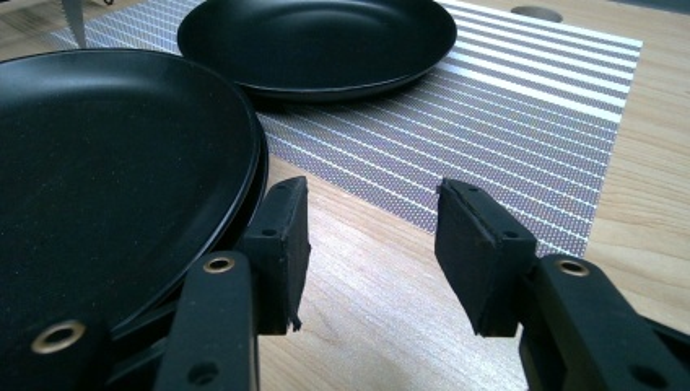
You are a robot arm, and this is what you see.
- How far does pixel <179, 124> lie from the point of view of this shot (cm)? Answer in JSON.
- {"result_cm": 19.8}
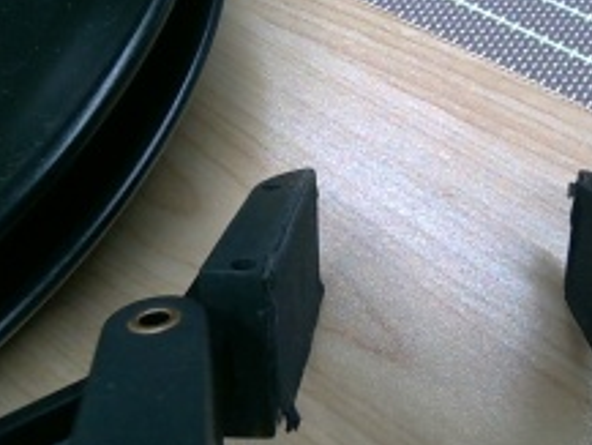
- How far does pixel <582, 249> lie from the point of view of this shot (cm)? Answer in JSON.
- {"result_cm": 8.3}
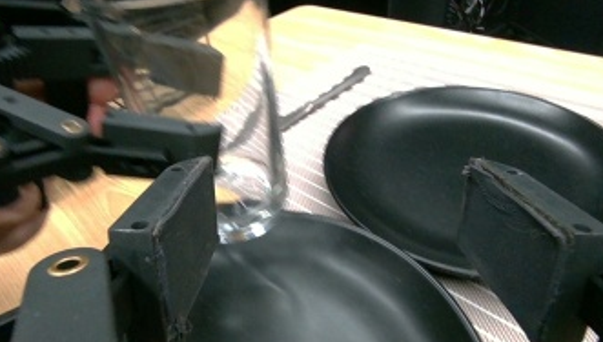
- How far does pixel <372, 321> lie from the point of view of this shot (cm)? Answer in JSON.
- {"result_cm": 20.1}
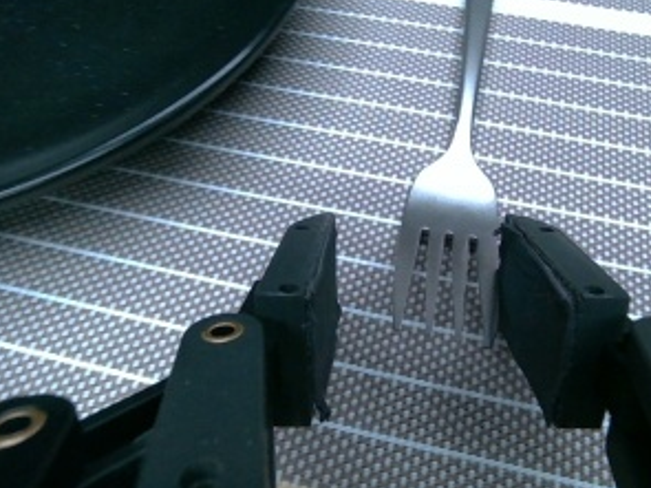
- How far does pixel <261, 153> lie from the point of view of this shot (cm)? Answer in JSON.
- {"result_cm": 13.5}
